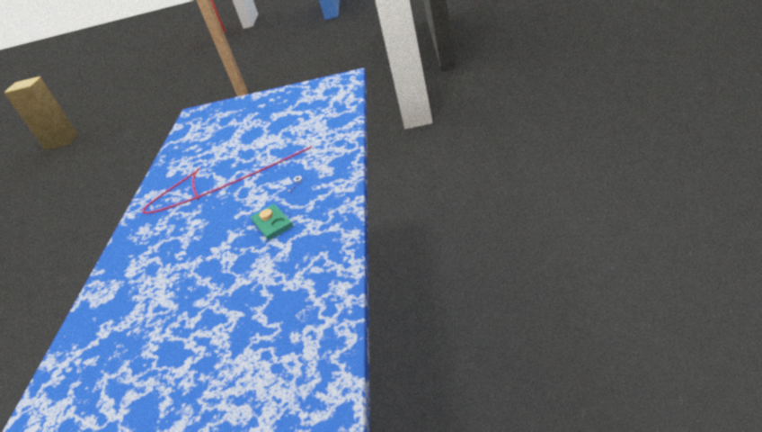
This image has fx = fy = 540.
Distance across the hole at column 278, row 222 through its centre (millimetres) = 27
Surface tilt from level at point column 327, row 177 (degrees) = 0
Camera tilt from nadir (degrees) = 53
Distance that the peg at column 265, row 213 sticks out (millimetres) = 8
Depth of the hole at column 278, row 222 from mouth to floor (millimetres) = 5
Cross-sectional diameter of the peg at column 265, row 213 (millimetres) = 24
